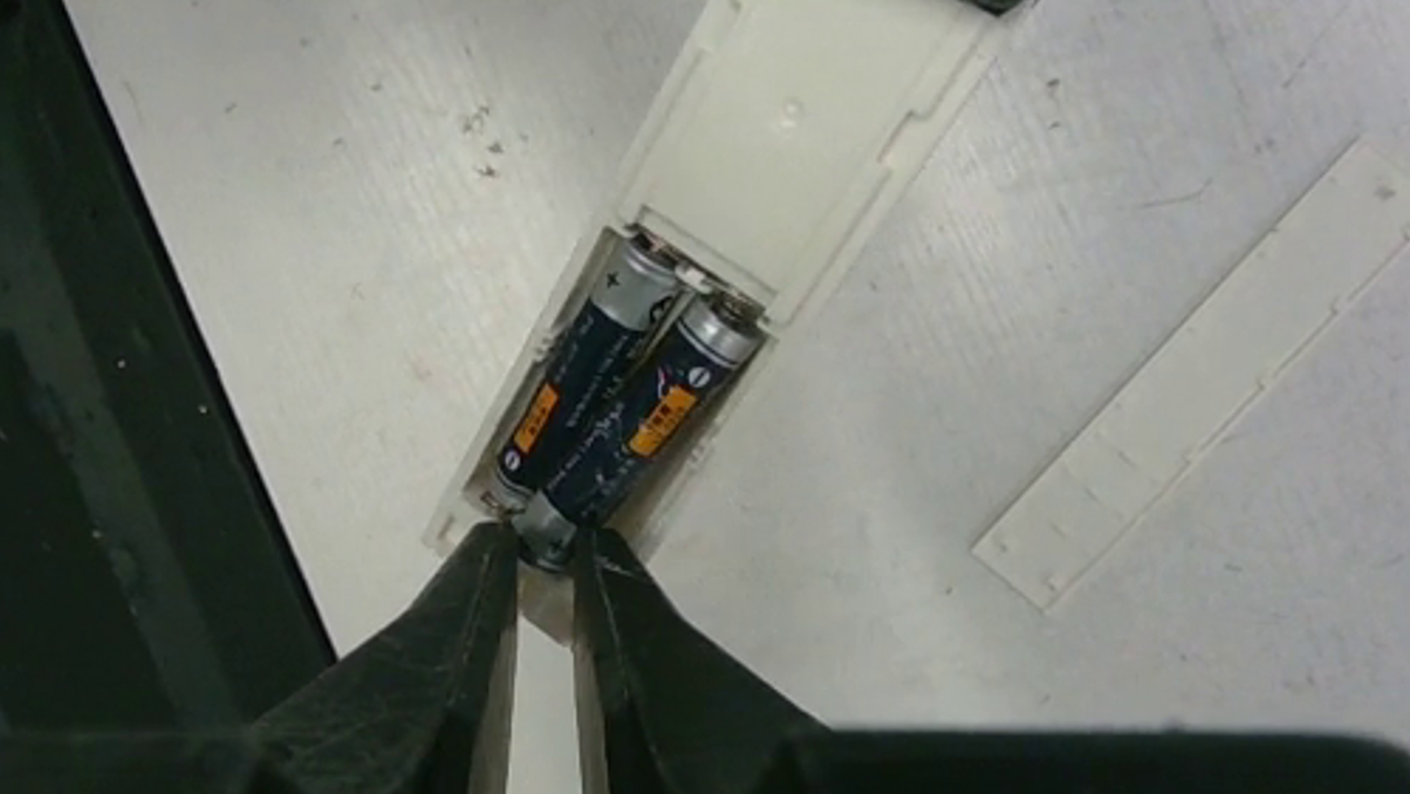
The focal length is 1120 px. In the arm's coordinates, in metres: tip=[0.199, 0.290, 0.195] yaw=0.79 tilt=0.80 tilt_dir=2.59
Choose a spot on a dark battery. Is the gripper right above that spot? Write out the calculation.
Dark battery: pixel (637, 289)
Going straight down, the gripper lands at: (542, 554)
Error right in the picture ≈ 0.014 m
Error up in the picture ≈ 0.035 m
Picture right, in the arm's axes = (cos(yaw), sin(yaw)) = (cos(0.79), sin(0.79)) = (0.704, 0.710)
Picture up, in the arm's axes = (-sin(yaw), cos(yaw)) = (-0.710, 0.704)
Move = error right × picture right + error up × picture up = 0.014 × (0.704, 0.710) + 0.035 × (-0.710, 0.704) = (-0.015, 0.035) m
Goal = tip + move = (0.199, 0.290) + (-0.015, 0.035) = (0.184, 0.325) m
Length of the move = √((-0.015)² + 0.035²) = 0.038 m
Lined up (within 0.02 m)? 0.038 ≥ 0.02, so no
